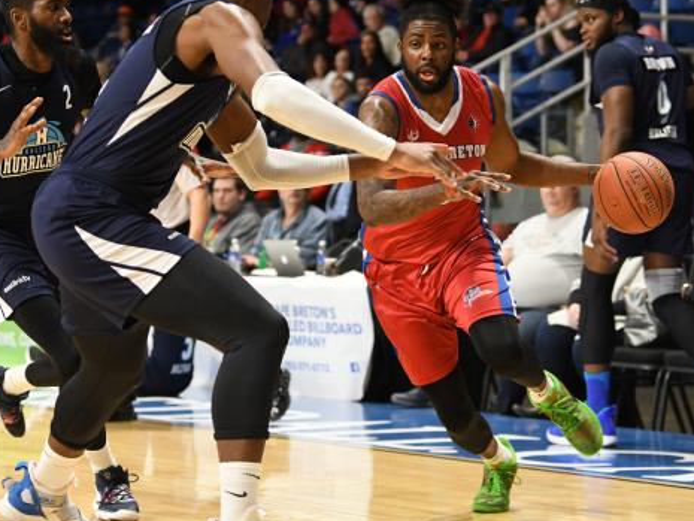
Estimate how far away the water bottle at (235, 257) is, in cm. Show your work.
Edges: (235, 237), (237, 271)
Actual size across the view ≈ 23.5 cm
Size in pixels = sqrt((237 - 235)^2 + (271 - 237)^2) = 34 px
Focal length ≈ 1500 px
Distance = focal length * actual size / size in pixels = 1500 * 23.5 / 34 = 1036.8 cm
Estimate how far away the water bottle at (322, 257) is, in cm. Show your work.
Edges: (321, 239), (321, 274)
Actual size across the view ≈ 23.4 cm
Size in pixels = 274 - 239 = 35 px
Distance = focal length * actual size / size in pixels = 1500 * 23.4 / 35 = 1002.9 cm
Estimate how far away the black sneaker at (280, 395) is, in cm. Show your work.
Edges: (285, 368), (278, 420)
Actual size across the view ≈ 29.5 cm
Size in pixels = sqrt((285 - 278)^2 + (420 - 368)^2) = 52 px
Distance = focal length * actual size / size in pixels = 1500 * 29.5 / 52 = 851.0 cm
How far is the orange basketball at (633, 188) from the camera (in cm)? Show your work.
Edges: (633, 151), (633, 234)
Actual size across the view ≈ 28.2 cm
Size in pixels = 234 - 151 = 83 px
Distance = focal length * actual size / size in pixels = 1500 * 28.2 / 83 = 509.6 cm
